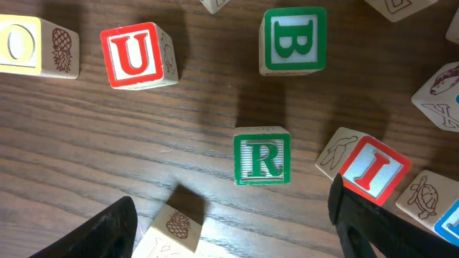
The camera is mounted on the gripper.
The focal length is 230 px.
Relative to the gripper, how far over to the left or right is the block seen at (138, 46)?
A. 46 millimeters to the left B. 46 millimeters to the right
A
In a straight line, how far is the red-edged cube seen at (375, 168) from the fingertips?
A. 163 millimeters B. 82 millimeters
B
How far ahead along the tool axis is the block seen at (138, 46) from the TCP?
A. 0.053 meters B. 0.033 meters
A
